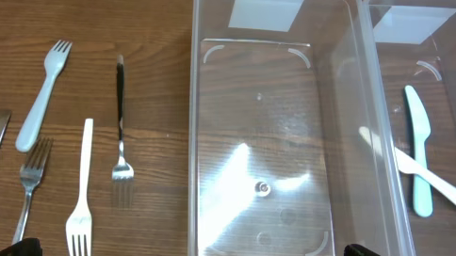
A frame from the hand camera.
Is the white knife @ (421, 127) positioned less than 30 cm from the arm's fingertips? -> nope
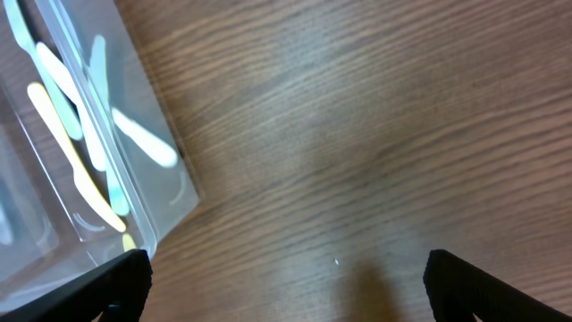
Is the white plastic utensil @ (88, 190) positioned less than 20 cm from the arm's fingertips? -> nope
